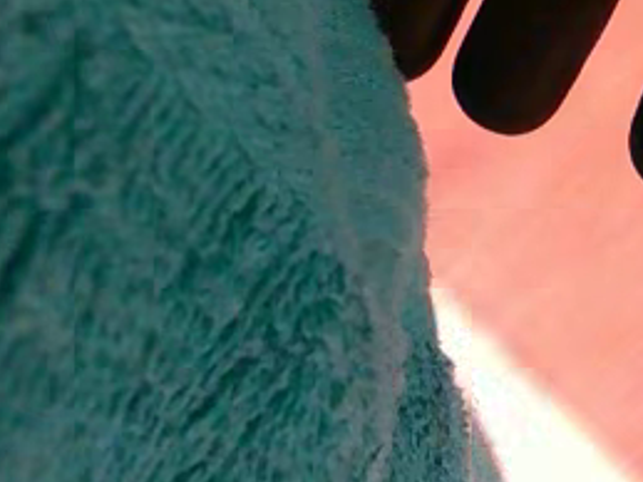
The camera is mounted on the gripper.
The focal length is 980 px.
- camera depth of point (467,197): 22 inches.
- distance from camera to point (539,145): 21 inches.
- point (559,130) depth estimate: 21 inches.
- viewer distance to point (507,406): 20 inches.
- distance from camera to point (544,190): 21 inches.
